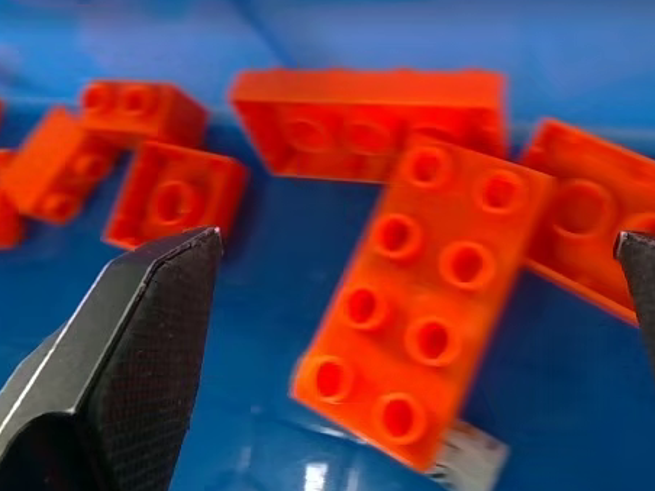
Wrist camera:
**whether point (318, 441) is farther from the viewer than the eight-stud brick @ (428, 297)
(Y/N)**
Y

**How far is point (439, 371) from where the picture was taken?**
11.2 cm

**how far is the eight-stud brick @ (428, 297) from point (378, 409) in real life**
2.4 cm

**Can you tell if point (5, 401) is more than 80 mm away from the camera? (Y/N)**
N

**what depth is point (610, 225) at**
11.5 cm

